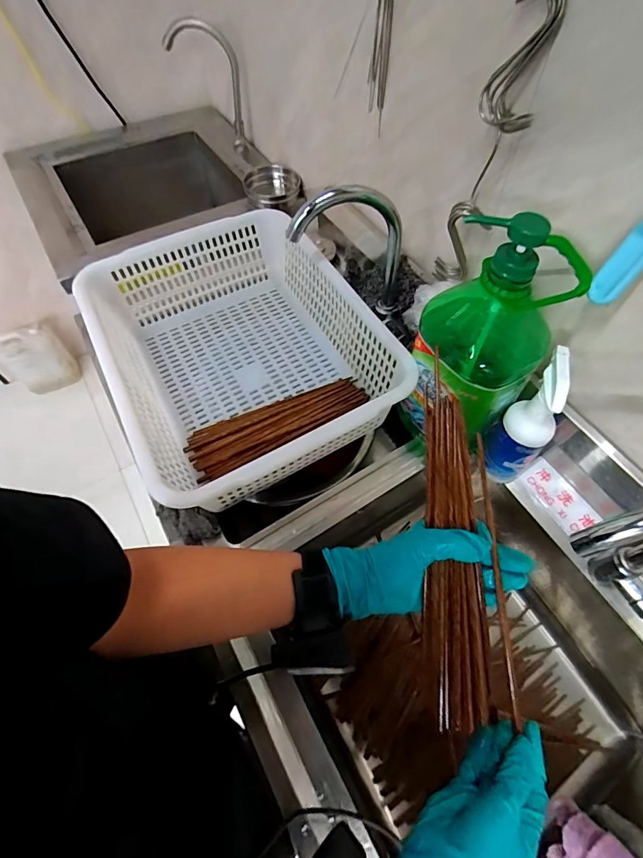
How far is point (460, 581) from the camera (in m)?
0.38
